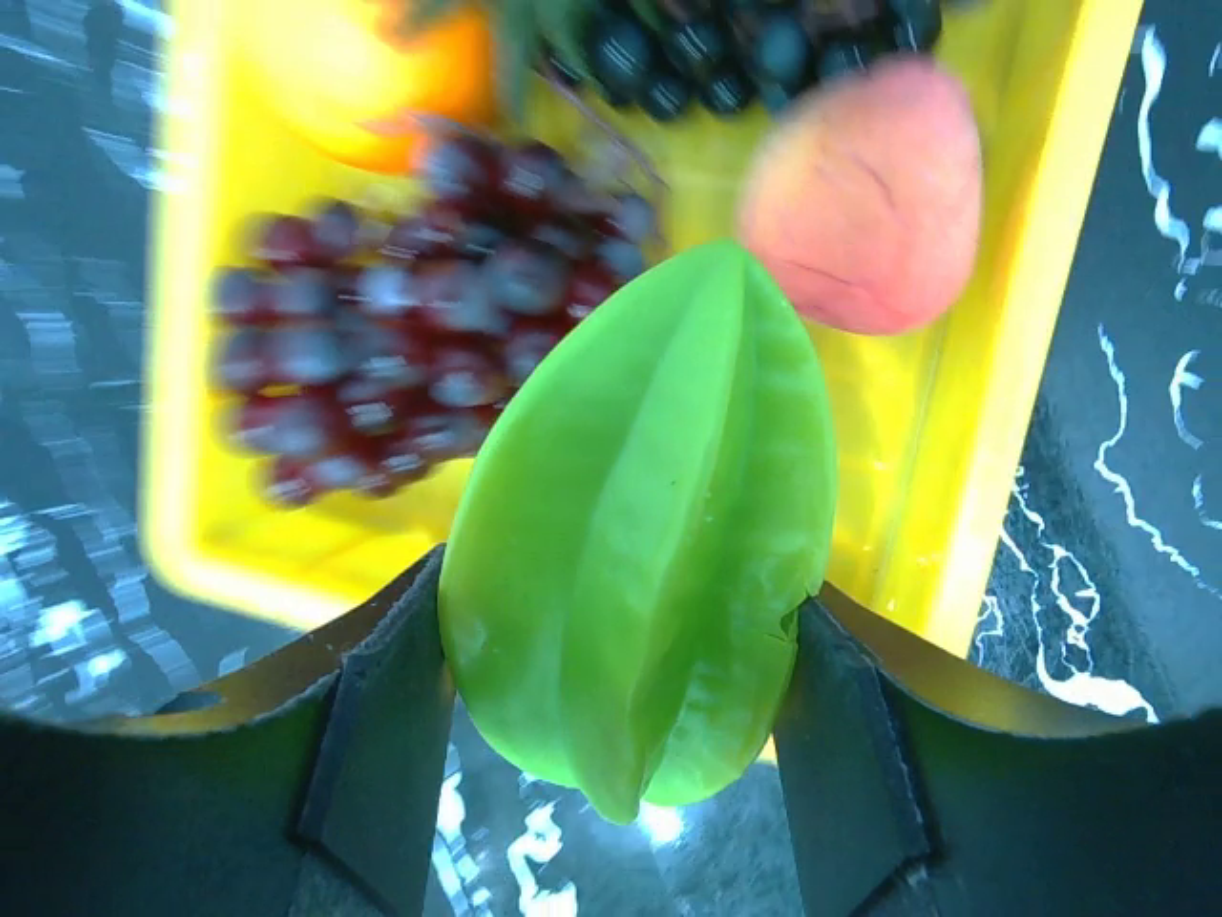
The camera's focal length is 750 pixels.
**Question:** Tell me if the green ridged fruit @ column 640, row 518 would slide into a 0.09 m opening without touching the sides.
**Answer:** Yes.

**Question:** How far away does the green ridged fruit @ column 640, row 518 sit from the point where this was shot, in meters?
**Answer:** About 0.100 m.

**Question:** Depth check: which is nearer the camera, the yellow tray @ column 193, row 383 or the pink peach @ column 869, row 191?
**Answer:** The pink peach.

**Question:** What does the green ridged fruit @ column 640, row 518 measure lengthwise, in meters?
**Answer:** About 0.085 m.

